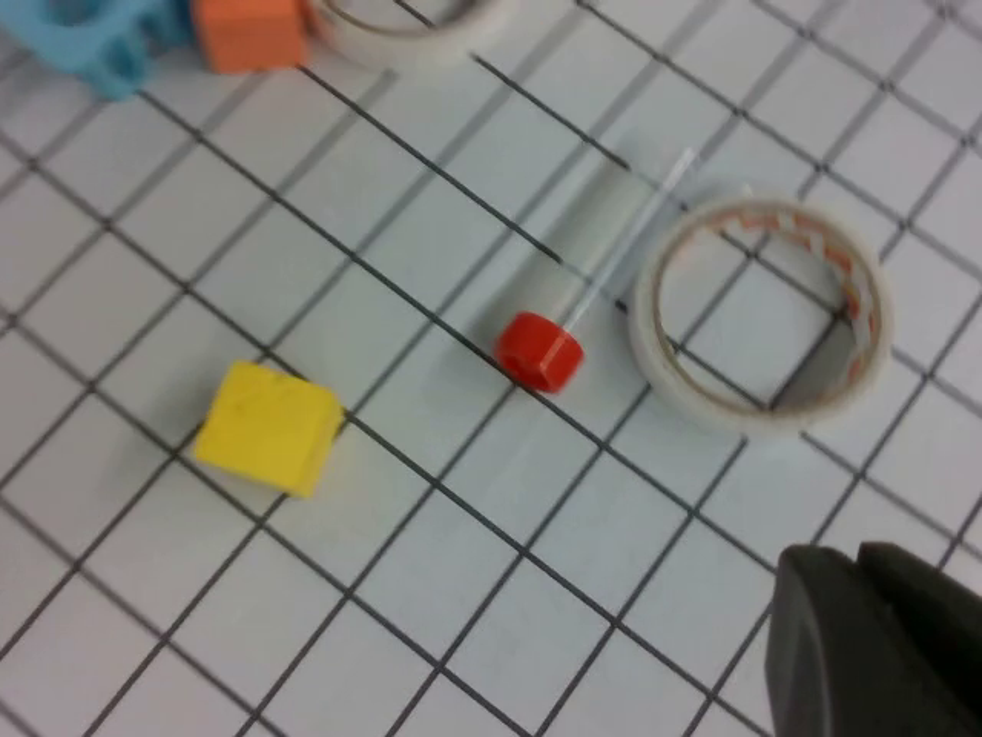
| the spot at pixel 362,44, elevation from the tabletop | 15 millimetres |
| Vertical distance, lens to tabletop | 334 millimetres |
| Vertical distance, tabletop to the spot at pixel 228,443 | 35 millimetres |
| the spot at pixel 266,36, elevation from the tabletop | 26 millimetres |
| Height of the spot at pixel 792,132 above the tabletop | 0 millimetres |
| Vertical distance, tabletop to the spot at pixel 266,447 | 35 millimetres |
